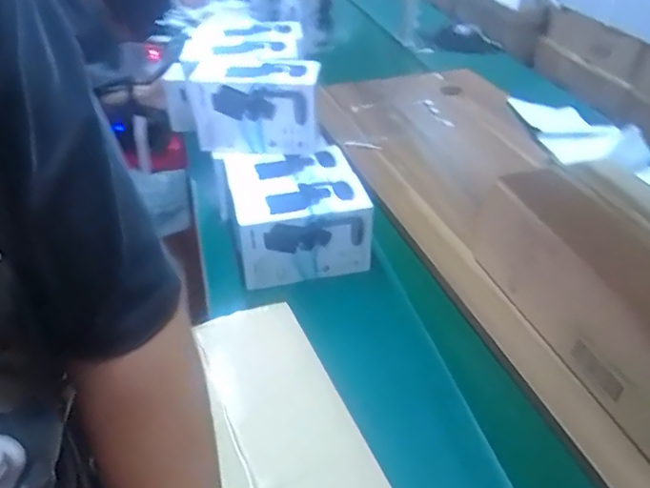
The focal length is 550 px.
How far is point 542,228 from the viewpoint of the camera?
79.9 centimetres

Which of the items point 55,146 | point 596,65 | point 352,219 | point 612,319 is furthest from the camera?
point 596,65

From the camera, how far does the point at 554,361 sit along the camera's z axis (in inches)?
31.76

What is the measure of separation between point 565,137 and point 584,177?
1.765ft

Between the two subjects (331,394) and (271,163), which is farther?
(271,163)

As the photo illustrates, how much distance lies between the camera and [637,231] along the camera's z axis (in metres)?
0.792

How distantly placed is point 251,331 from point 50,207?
1.425ft

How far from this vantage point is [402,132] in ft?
4.583

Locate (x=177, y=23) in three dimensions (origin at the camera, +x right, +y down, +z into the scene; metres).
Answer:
(-0.532, -0.797, 1.985)

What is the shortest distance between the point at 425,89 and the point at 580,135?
1.423 feet

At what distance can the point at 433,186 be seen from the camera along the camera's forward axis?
1161 millimetres

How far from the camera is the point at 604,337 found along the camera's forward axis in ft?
2.382

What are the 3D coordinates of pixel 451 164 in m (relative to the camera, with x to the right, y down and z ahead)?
(0.298, -0.188, 1.297)

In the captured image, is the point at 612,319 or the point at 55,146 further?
the point at 612,319

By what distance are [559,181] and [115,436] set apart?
82.1 cm

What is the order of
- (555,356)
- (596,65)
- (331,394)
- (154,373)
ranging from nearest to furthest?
(154,373) < (331,394) < (555,356) < (596,65)

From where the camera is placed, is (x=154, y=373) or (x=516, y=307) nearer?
(x=154, y=373)

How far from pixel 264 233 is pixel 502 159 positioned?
2.207 ft

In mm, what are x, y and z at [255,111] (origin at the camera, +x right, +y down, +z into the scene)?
(-127, -244, 1008)

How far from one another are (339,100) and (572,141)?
23.51 inches

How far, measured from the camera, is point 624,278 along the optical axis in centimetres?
76.4

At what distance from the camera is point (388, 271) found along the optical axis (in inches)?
39.79

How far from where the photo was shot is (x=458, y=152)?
1.334m
